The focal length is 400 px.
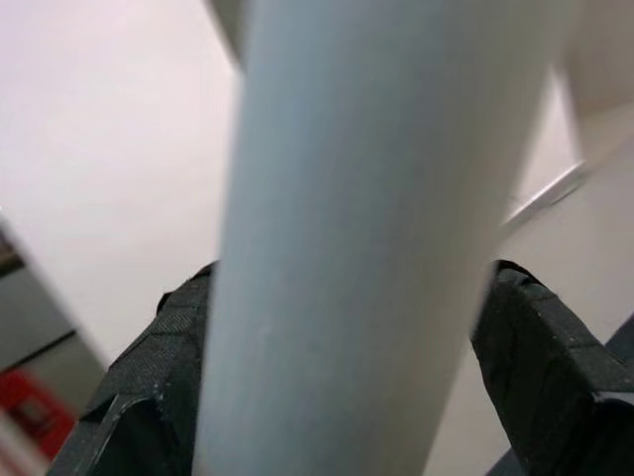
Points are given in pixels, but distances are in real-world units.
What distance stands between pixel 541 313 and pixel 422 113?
0.048 meters

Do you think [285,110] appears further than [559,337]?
No

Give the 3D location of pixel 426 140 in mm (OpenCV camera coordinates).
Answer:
(12, -10, 43)

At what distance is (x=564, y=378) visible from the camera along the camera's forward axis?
64 mm

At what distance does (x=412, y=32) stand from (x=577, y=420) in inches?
2.39

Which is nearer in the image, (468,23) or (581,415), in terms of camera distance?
(468,23)

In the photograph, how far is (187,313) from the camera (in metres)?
0.073

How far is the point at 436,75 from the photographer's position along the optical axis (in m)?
0.041

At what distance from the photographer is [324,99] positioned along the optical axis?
0.134ft

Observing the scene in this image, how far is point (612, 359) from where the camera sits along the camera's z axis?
61mm

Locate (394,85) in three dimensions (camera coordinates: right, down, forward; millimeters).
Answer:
(8, -16, 42)

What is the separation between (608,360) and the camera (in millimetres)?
61

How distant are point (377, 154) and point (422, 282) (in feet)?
0.053

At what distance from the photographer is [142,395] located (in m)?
0.060

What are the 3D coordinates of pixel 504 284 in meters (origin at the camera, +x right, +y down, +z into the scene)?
(0.037, 0.010, 0.078)

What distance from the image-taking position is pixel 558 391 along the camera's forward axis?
0.065 meters

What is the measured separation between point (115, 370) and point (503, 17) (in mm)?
70

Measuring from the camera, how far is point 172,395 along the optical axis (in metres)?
0.063

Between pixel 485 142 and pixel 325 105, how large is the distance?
1.7cm
